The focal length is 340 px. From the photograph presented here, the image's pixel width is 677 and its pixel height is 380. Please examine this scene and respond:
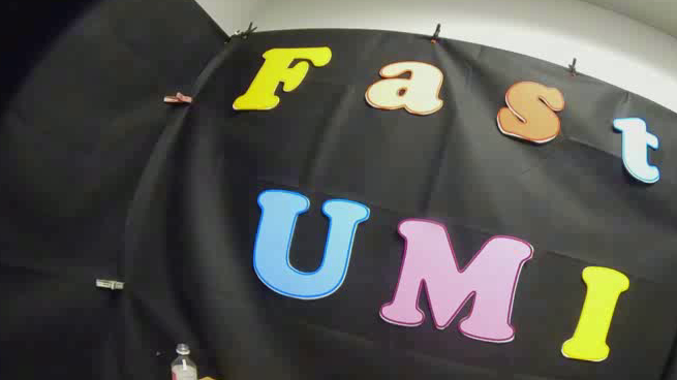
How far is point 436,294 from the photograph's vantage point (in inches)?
30.15

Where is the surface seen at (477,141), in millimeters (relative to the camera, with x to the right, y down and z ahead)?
(366, -165, 877)

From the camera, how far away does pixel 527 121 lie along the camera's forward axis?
0.870m

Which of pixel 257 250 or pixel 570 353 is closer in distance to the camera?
pixel 570 353

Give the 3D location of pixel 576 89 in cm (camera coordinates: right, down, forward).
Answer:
(71.4, -44.1, 88.0)

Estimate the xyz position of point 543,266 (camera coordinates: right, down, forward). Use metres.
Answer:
(0.511, 0.210, 0.717)

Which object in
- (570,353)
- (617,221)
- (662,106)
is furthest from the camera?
(662,106)

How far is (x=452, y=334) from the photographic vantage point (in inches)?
28.34

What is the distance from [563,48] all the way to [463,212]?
0.844m

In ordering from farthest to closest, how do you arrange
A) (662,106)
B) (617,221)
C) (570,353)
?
(662,106)
(617,221)
(570,353)

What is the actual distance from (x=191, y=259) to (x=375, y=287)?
573 millimetres

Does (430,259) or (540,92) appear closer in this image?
(430,259)

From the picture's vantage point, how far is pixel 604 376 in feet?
1.826

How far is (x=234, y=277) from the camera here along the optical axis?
909 mm

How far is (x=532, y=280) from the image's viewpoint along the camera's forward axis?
713 millimetres

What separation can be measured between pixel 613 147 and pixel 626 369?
0.788 m

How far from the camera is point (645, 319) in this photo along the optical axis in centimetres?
57.6

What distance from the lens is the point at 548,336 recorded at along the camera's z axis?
0.650m

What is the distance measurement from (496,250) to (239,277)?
2.315 ft

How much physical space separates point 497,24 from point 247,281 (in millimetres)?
1290

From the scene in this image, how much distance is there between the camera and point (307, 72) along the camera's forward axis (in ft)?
3.612

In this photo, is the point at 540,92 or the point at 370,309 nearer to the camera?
the point at 370,309

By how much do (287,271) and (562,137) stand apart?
2.919ft
